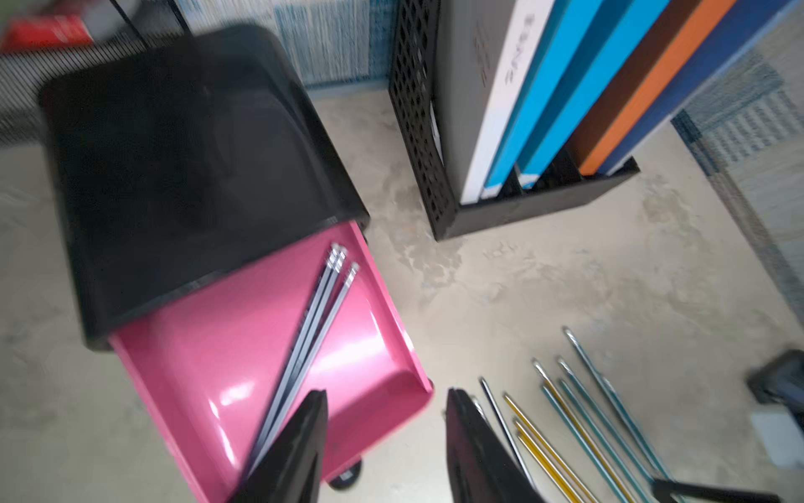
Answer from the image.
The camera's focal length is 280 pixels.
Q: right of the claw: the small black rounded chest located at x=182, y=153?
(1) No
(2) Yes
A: 1
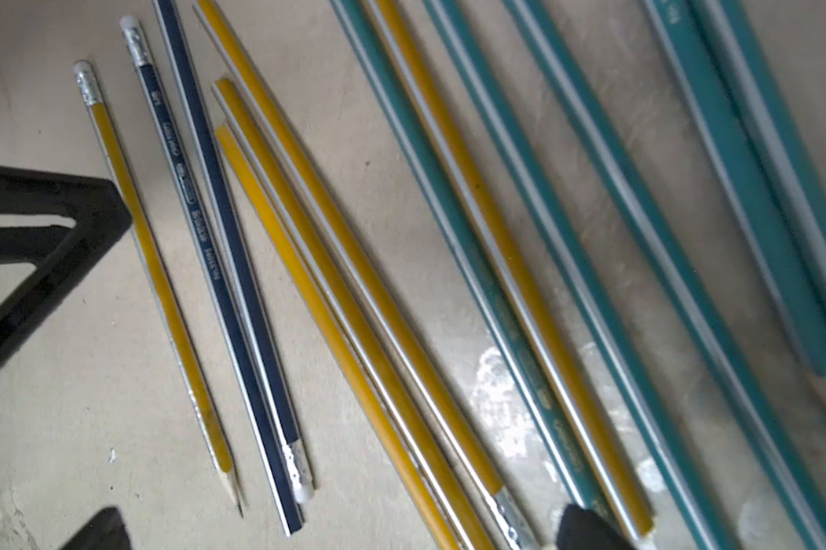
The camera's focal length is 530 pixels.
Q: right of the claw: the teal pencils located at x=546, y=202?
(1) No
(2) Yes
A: 2
